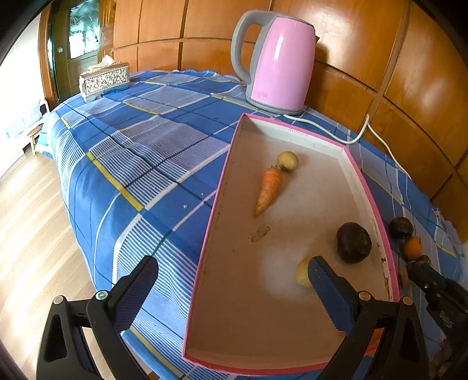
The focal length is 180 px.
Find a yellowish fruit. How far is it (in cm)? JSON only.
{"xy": [303, 273], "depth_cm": 12.1}
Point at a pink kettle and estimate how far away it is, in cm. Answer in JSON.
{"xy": [278, 61], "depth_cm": 27.2}
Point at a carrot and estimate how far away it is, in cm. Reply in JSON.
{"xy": [269, 188], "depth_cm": 17.6}
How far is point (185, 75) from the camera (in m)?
0.538
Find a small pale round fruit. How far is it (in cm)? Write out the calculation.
Location: (288, 161)
Endpoints: (287, 150), (287, 172)
Apparent size = 172 - 150 = 22 px
Physical size ≈ 2.7 cm
Distance from the camera = focal length × physical size / apparent size = 180 × 2.7 / 22 = 22.1 cm
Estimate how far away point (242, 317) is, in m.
0.111
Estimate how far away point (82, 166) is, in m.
0.187
